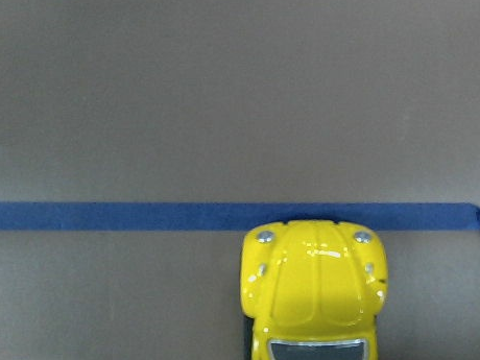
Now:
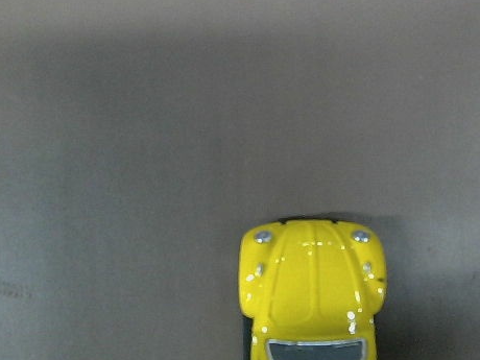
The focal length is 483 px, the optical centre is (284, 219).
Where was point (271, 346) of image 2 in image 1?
moved
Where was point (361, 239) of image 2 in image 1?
moved
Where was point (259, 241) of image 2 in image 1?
moved
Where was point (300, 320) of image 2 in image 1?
moved
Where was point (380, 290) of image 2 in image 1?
moved
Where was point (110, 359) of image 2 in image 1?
out of view
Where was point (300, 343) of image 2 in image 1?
moved
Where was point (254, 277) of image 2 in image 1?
moved
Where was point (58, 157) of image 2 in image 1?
out of view
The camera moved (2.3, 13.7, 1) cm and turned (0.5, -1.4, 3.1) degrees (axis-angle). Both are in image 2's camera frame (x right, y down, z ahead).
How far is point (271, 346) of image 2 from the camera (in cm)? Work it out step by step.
Same point in image 1: it moved, so can't triangulate
Estimated depth: about 14.0 cm
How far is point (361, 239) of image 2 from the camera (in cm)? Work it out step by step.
Same point in image 1: it moved, so can't triangulate
Estimated depth: about 15.1 cm
